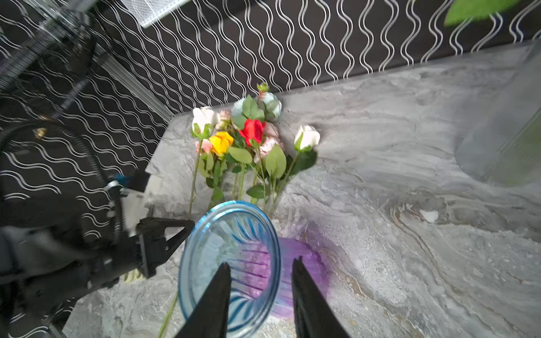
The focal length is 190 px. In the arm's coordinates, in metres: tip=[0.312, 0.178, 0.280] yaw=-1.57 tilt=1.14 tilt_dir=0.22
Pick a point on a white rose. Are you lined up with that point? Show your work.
White rose: at (307, 137)
Spot straight below the gripper: (333, 295)
Offset right in the picture ~ 0.011 m (as if seen from straight overhead; perspective puts the point's pixel left of the landing spot)
Offset up in the picture ~ 0.261 m
Picture right, in the arm's axes = (cos(yaw), sin(yaw)) = (cos(-1.57), sin(-1.57)) = (0.001, -1.000)
Picture up, in the arm's axes = (-sin(yaw), cos(yaw)) = (1.000, 0.001)
Move = offset right * picture right + offset up * picture up = 0.011 * (0.001, -1.000) + 0.261 * (1.000, 0.001) = (0.261, -0.011) m
Target = tip + move = (0.312, 0.178) + (0.261, -0.011) = (0.573, 0.167) m
Distance to move = sqrt(0.261**2 + (-0.011)**2) = 0.261 m
Lined up (within 0.02 m)? 0.261 >= 0.02, so no
